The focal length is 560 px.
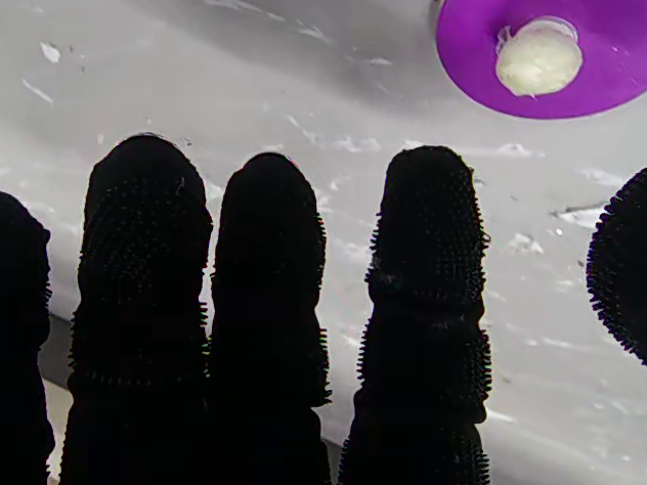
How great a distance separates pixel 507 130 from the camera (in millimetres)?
138

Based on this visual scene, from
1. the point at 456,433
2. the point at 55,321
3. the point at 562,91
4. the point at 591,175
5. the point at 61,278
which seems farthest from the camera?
the point at 55,321

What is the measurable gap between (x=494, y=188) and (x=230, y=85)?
7.6 cm

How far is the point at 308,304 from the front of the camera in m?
0.09

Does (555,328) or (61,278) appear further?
(61,278)

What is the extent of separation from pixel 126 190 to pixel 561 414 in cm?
26.4

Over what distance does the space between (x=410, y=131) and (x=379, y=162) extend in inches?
0.65

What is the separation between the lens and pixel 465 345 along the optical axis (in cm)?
9.9

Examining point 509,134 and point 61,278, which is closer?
point 509,134

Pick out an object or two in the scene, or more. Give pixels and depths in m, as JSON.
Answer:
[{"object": "purple disc", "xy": [562, 17], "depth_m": 0.106}]

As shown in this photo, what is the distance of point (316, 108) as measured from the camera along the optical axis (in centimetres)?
15.0

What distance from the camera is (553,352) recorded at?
22.9cm

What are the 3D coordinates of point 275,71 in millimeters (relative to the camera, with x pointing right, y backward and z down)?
(-13, -141, -44)

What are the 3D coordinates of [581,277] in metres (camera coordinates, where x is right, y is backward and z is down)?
(0.076, -0.181, 0.010)

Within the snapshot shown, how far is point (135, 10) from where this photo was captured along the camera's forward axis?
13.6 centimetres

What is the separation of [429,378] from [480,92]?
2.52 inches

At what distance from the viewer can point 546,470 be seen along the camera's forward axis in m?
0.36

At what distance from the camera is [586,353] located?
22.2 cm
